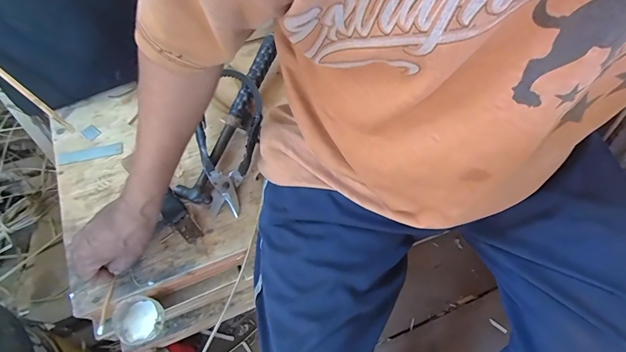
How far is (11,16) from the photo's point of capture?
47.2 cm

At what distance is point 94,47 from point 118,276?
33.2 centimetres

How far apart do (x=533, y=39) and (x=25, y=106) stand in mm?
697

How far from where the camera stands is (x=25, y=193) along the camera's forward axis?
2.867 feet

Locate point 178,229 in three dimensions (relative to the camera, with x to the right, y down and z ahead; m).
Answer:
(-0.178, 0.071, 0.472)

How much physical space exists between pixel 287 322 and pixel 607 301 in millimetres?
288

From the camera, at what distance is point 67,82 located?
53.8 centimetres

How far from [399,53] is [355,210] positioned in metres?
0.190

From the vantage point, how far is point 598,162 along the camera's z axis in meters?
0.347

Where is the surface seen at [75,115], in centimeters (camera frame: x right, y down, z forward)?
(-37.8, -9.7, 56.5)

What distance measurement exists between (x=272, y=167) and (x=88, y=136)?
34.5 cm

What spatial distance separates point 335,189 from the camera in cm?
36.5

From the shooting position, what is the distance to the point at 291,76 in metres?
0.340

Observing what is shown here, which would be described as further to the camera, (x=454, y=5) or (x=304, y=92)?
(x=304, y=92)

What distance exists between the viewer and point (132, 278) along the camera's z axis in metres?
0.448

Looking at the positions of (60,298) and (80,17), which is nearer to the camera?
(80,17)

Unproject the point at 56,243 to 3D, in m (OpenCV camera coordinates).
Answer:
(-0.573, 0.151, 0.792)

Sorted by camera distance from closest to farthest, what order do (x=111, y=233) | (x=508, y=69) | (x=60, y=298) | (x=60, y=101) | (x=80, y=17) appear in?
1. (x=508, y=69)
2. (x=111, y=233)
3. (x=80, y=17)
4. (x=60, y=101)
5. (x=60, y=298)

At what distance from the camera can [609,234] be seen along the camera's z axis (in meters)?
0.323

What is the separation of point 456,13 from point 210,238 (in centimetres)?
39.9

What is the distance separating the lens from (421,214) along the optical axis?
0.344 metres

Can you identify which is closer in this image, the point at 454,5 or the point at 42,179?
the point at 454,5

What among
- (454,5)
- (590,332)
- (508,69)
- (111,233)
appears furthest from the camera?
(111,233)
